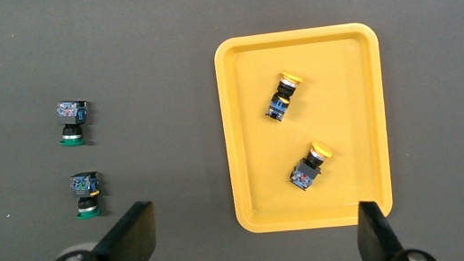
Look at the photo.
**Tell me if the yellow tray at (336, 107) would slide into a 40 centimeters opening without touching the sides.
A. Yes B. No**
A. Yes

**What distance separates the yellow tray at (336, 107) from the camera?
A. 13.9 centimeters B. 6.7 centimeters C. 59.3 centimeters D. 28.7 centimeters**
C. 59.3 centimeters

